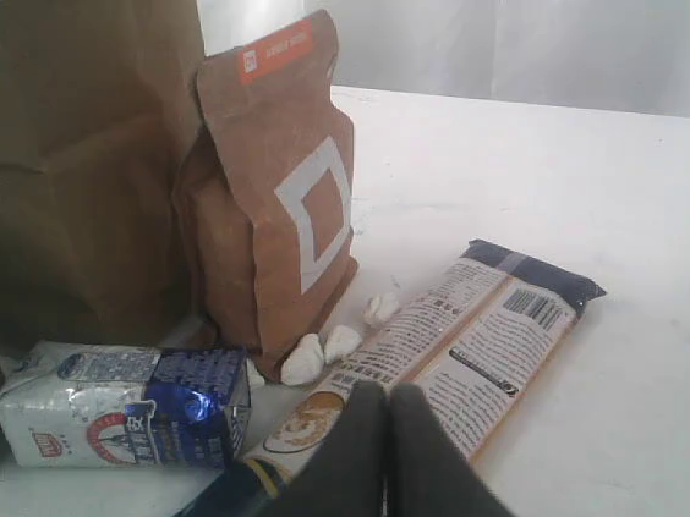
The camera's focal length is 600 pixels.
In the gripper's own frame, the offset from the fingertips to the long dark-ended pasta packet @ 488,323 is 63 millimeters to the right, 86 millimeters down and 226 millimeters forward.
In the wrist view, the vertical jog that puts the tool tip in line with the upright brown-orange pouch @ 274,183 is 7 millimeters up.
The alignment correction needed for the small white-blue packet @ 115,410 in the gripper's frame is 120 millimeters to the left and 82 millimeters down.
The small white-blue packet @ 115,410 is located 196 millimeters from the end effector's fingertips.
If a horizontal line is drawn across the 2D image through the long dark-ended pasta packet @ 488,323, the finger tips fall below it.
